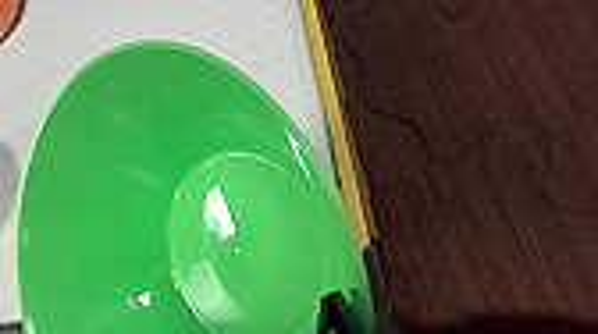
What's the depth to the point at (144, 200)? Answer in a sentence.
The picture puts the point at (144, 200) at a depth of 0.194 metres.

What's the depth of the point at (514, 303) in this frame? Tell me briefly.
The depth of the point at (514, 303) is 0.816 metres.

Compute the depth of the point at (379, 44) in camera coordinates. Answer in a sentence.
The range from the camera to the point at (379, 44) is 1.068 metres.

Which sits further from the lens, the point at (119, 143) or the point at (389, 101)? Answer in a sentence.
Of the point at (389, 101) and the point at (119, 143), the camera is farther from the point at (389, 101).

What's the spatial distance between the point at (446, 154) and the point at (119, 143)? Answer in a sentence.
The direct distance between the point at (446, 154) and the point at (119, 143) works out to 0.911 metres.

Give me the depth of the point at (446, 154). Tell me briefly.
The camera depth at the point at (446, 154) is 0.920 metres.

Depth to the point at (468, 286), please. Answer in a sentence.
The point at (468, 286) lies at roughly 0.852 metres from the camera.

Straight-line distance, the point at (144, 200) to the point at (379, 44)? Answer in a sentence.
The point at (379, 44) lies at a distance from the point at (144, 200) of about 1.039 metres.

